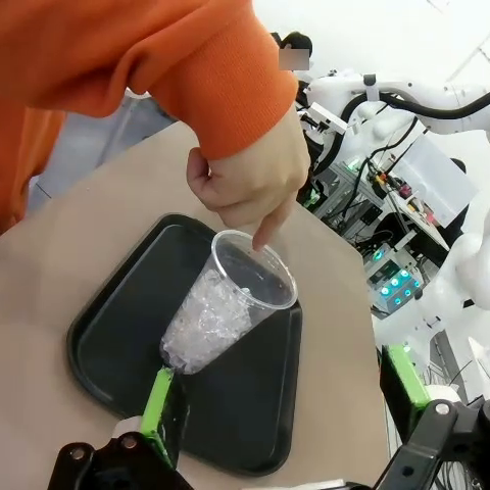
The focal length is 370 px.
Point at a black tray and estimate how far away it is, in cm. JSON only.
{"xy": [241, 397], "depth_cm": 41.5}
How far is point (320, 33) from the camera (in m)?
3.297
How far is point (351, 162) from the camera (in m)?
2.484
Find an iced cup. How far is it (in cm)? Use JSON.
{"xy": [225, 311], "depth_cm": 31.6}
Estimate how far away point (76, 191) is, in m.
0.444
